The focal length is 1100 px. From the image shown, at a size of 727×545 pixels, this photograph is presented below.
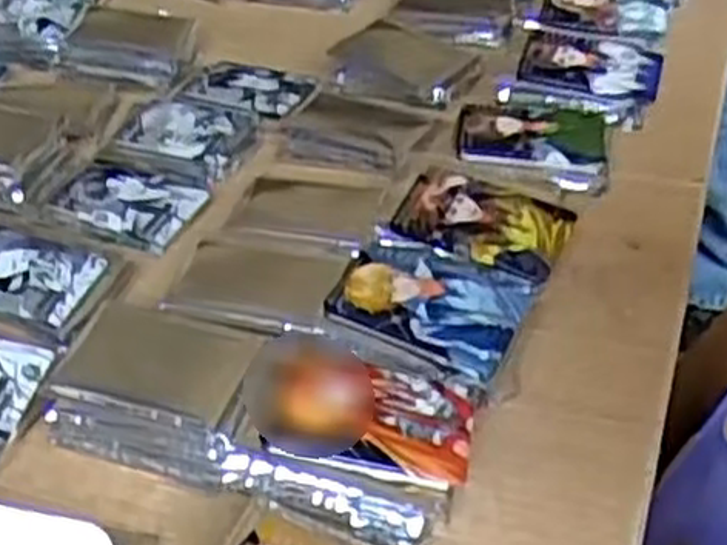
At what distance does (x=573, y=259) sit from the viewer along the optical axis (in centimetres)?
59.2

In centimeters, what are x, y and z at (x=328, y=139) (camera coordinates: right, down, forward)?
(-2.2, -8.2, 68.0)

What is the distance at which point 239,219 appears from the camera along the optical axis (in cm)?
62.2

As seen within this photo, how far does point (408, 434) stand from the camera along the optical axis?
44.5 centimetres

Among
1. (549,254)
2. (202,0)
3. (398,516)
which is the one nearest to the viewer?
(398,516)

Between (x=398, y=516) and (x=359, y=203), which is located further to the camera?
(x=359, y=203)

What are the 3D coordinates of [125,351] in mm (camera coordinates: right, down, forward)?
(-105, 35, 476)

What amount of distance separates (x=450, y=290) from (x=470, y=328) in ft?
0.07

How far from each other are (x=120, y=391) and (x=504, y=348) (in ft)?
0.56

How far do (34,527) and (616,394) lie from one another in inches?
11.50

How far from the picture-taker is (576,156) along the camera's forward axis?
645mm

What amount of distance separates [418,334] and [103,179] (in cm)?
23.9

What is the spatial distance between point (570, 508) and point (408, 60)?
439 mm

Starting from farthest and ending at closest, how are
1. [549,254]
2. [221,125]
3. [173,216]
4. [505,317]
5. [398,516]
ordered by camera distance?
1. [221,125]
2. [173,216]
3. [549,254]
4. [505,317]
5. [398,516]

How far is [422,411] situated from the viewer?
1.493 feet

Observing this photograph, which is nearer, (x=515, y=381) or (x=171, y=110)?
(x=515, y=381)

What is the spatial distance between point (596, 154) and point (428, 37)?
21.3 cm

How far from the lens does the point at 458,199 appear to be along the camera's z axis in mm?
571

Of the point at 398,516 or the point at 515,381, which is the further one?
the point at 515,381

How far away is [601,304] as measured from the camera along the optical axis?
563mm

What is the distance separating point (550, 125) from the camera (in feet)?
2.19

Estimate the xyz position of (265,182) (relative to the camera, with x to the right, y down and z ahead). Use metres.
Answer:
(-0.060, -0.055, 0.670)

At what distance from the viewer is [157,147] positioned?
0.67m
